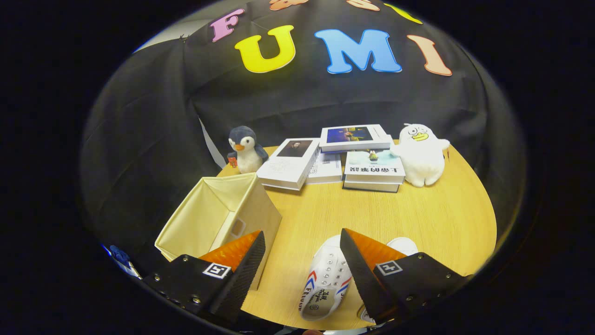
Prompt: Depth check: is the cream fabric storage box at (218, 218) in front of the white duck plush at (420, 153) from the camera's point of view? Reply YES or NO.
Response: NO

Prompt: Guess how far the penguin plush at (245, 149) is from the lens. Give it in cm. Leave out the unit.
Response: 51.7

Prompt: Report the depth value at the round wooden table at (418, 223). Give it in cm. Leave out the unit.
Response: 27.2

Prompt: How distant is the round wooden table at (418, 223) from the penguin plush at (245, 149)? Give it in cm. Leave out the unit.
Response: 59.5

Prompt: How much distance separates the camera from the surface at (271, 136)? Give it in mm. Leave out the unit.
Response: 871

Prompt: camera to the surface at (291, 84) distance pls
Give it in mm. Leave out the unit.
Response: 633

